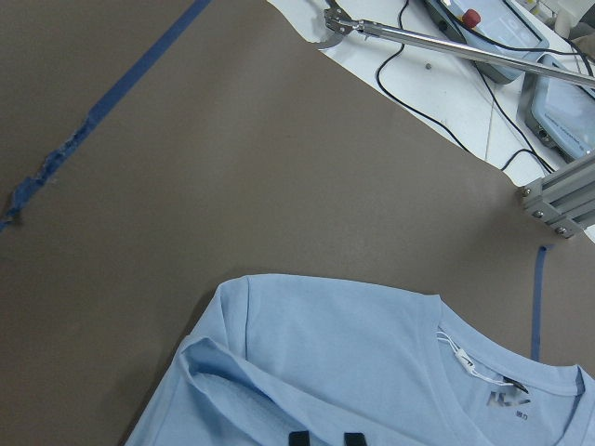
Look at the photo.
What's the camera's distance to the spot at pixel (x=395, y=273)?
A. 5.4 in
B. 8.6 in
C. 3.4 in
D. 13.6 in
D.
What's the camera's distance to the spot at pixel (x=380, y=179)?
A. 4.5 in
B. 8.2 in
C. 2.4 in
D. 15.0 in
D.
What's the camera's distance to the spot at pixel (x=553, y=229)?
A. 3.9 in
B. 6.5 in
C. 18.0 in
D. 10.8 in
C.
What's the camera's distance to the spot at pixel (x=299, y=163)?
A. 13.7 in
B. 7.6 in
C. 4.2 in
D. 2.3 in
A.
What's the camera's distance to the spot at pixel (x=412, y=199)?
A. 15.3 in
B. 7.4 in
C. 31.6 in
A.
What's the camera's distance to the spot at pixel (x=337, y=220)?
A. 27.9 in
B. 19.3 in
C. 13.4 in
C.
